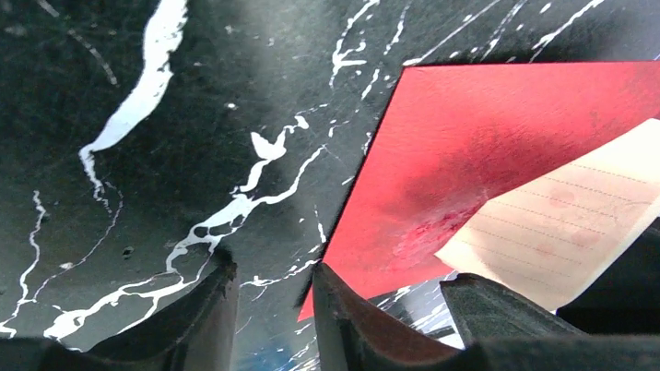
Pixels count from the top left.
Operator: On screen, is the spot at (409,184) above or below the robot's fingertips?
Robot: Above.
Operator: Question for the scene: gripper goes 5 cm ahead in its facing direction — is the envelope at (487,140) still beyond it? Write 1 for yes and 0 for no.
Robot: 0
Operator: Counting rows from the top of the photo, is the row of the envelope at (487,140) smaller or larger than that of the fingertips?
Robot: Smaller.
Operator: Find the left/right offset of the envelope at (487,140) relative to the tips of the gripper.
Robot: 7.4 cm right.
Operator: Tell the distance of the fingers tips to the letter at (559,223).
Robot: Approximately 12.2 cm.
